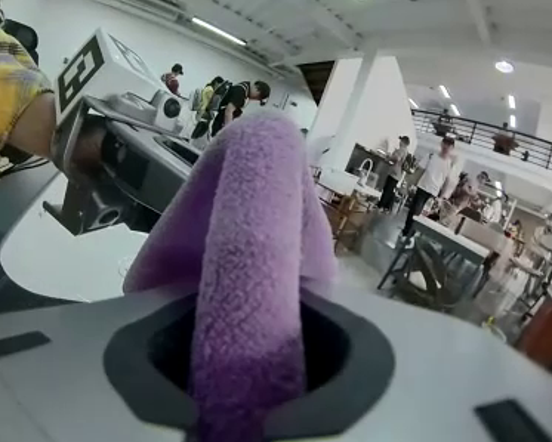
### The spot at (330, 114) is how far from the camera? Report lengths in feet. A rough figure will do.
12

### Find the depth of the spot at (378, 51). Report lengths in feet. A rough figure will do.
8

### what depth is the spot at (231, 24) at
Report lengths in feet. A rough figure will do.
10

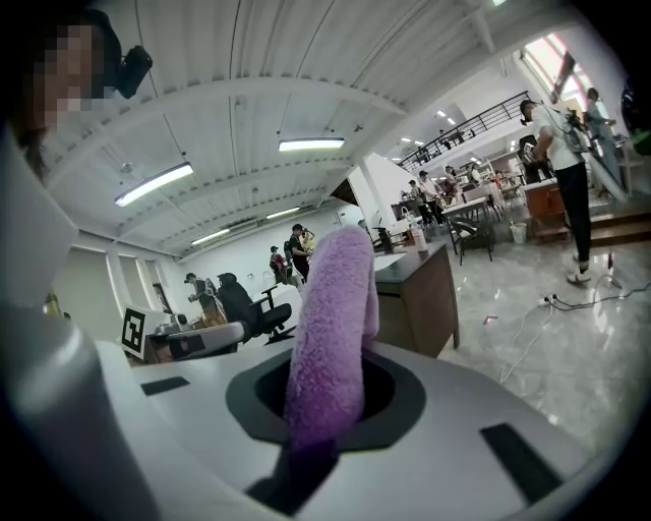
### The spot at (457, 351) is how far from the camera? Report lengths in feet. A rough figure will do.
3

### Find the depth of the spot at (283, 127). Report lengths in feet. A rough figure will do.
6

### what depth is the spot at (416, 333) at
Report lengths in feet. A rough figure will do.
2

